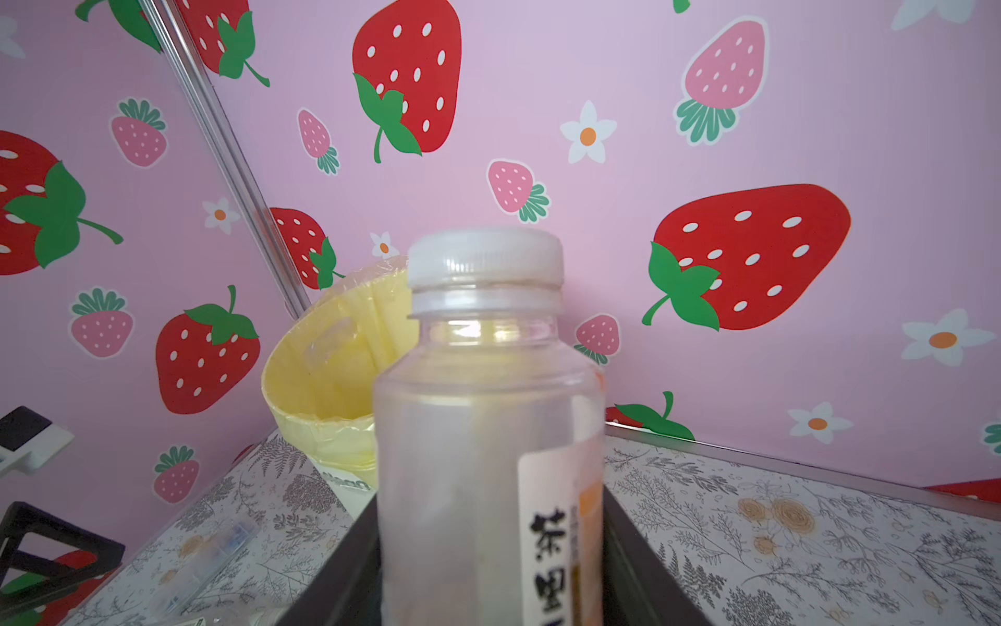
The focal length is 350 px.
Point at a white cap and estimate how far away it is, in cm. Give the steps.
Position in the image: (509, 262)
Edge pixels: (408, 271), (562, 267)
Size in pixels = sqrt((562 - 408)^2 + (271 - 267)^2) = 154 px
Real size ≈ 3.6 cm
Depth = focal length * real size / size in pixels = 350 * 3.6 / 154 = 8.2 cm
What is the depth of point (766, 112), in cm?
33.4
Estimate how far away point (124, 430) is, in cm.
55.7
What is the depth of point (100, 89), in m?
0.51
